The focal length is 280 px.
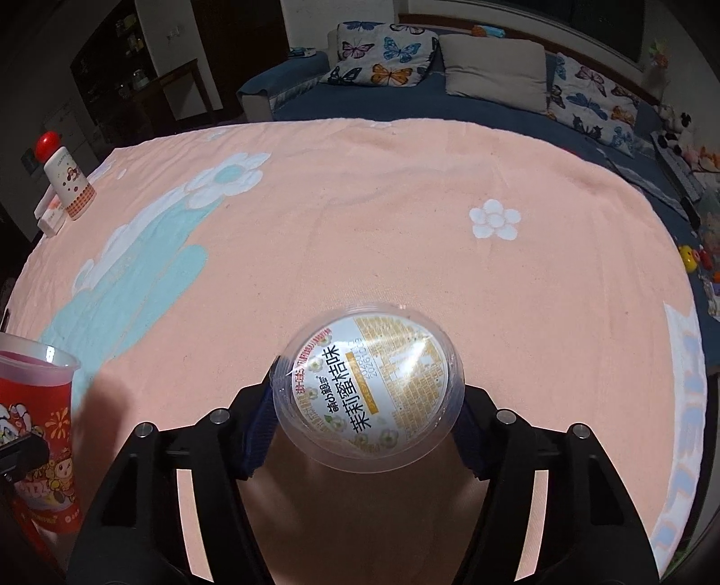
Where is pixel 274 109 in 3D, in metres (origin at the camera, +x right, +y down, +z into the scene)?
(-0.419, -0.867, 1.074)

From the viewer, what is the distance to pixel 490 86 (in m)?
1.050

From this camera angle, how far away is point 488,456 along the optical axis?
0.212ft

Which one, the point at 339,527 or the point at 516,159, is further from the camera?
the point at 516,159

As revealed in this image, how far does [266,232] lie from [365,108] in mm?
1096

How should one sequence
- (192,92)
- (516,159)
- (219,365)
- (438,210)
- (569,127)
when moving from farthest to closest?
(192,92) → (569,127) → (516,159) → (438,210) → (219,365)

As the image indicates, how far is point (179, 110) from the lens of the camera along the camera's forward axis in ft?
6.476

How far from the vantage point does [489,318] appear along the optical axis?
0.139m

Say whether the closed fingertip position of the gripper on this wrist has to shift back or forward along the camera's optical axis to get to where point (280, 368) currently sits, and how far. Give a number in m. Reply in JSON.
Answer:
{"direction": "back", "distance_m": 0.029}

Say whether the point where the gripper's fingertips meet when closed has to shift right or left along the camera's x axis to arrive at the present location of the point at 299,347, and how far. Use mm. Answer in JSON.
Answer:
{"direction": "left", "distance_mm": 25}

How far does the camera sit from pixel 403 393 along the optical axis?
90mm

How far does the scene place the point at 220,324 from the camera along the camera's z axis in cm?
15.3

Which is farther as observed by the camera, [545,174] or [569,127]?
[569,127]

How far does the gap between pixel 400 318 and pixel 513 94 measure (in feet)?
5.250

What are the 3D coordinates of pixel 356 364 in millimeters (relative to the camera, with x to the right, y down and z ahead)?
(-2, 26, 97)

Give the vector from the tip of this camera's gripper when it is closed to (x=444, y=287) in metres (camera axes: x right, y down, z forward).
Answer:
(0.045, -0.038, 0.022)

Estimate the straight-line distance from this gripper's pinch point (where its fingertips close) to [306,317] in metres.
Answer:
0.044

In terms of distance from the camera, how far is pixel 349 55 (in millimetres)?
1150

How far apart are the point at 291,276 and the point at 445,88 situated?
60.19 inches

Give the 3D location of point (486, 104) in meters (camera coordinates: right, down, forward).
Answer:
(0.620, -0.928, 1.053)

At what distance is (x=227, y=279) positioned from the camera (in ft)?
0.559

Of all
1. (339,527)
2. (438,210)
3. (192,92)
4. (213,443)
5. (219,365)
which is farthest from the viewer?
(192,92)

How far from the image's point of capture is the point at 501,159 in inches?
8.12

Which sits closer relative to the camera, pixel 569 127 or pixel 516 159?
pixel 516 159

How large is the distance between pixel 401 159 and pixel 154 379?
0.252 meters

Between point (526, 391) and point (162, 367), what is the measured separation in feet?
0.699

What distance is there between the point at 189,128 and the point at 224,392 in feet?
10.758
